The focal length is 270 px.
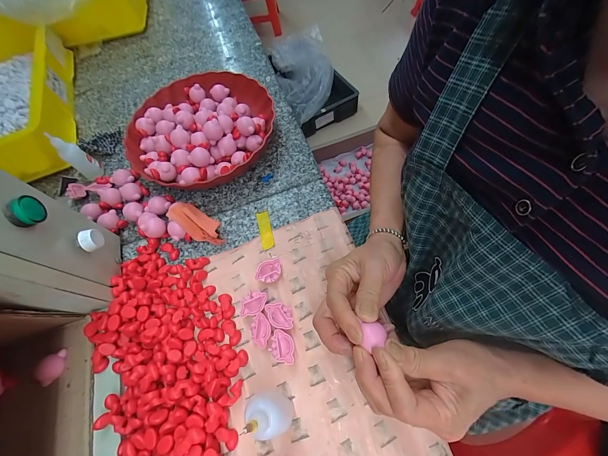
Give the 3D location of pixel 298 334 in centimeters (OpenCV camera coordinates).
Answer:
(-0.6, 12.5, 31.4)

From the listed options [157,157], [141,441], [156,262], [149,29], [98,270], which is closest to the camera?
[141,441]

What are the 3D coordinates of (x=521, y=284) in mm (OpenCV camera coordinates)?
(164, 42, 201)

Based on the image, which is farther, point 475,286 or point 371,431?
point 371,431

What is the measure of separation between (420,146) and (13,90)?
84.1 cm

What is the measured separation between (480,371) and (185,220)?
0.373 meters

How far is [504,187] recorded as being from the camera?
7.66 inches

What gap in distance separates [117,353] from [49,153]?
38.9 cm

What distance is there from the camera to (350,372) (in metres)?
0.294

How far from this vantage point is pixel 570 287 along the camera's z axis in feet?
0.592

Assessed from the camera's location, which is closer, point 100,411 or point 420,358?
point 420,358

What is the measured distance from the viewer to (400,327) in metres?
0.393

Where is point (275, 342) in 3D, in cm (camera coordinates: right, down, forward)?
(-3.2, 12.9, 30.1)

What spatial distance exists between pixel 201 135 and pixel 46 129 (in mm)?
245

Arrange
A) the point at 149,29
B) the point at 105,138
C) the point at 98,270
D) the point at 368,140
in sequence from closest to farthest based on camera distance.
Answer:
1. the point at 98,270
2. the point at 105,138
3. the point at 149,29
4. the point at 368,140

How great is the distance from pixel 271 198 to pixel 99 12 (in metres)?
0.685

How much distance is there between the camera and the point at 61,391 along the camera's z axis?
302 millimetres

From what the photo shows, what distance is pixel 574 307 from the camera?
17.9 cm

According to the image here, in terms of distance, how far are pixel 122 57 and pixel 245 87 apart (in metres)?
0.429

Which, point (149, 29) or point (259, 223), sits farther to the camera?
point (149, 29)

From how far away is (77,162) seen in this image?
17.87 inches

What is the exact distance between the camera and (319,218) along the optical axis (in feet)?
1.259

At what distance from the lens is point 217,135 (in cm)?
42.3
